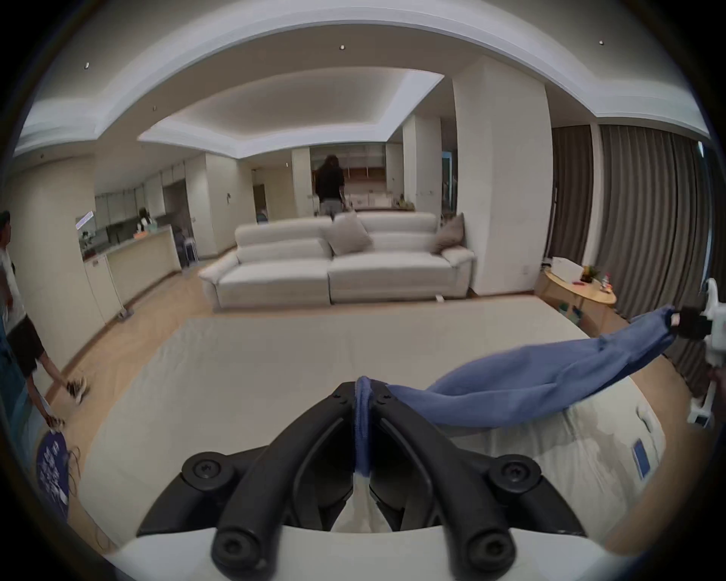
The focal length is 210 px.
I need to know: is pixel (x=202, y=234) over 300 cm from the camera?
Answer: Yes.
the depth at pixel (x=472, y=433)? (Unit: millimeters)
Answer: Approximately 397 mm.
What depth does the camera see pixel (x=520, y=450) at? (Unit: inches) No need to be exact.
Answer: Approximately 13 in.
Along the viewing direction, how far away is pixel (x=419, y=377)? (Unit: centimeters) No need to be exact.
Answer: Approximately 59 cm.
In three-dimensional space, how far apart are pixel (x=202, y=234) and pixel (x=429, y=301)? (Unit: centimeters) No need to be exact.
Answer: Approximately 470 cm.
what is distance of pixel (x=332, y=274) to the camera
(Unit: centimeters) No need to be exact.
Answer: Approximately 184 cm.
